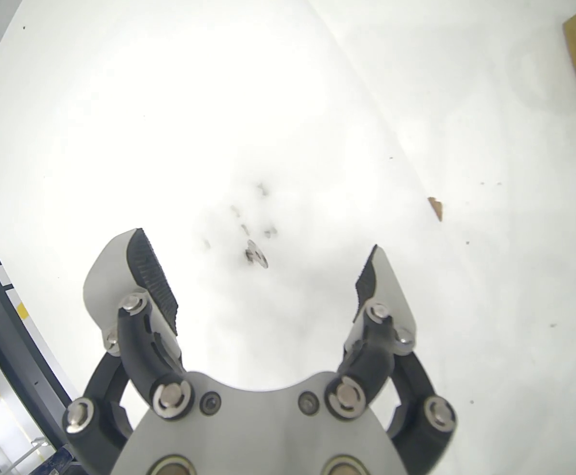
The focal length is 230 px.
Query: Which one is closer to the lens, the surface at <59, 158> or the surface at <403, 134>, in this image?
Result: the surface at <403, 134>
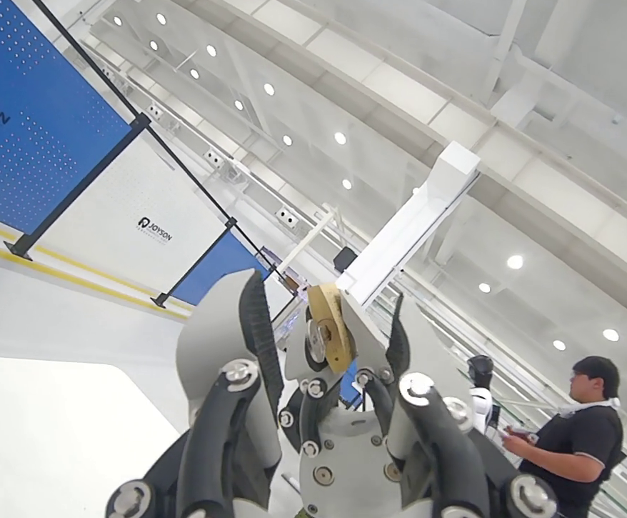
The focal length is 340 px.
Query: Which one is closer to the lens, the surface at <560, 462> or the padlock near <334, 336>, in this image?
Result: the padlock near <334, 336>
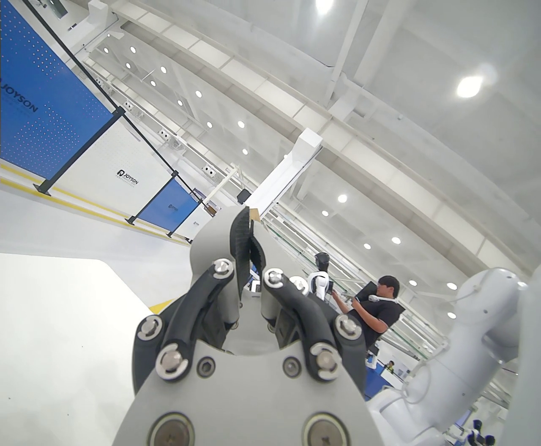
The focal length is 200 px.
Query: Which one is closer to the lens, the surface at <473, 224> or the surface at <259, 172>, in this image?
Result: the surface at <473, 224>
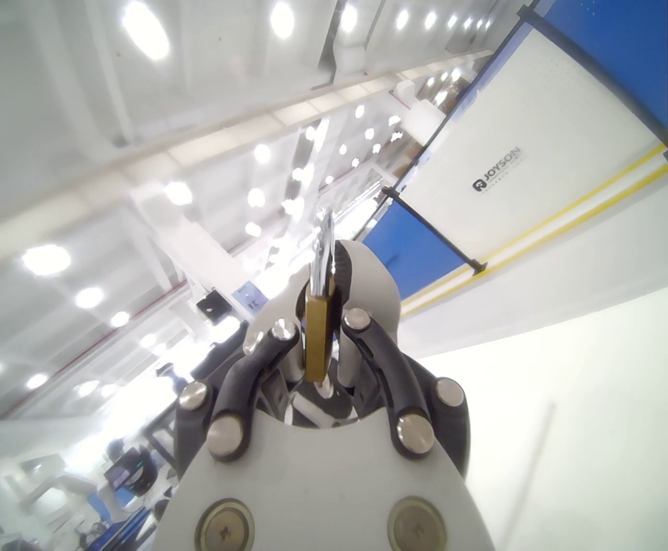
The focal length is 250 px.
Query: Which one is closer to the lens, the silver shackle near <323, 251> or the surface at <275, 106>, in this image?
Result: the silver shackle near <323, 251>
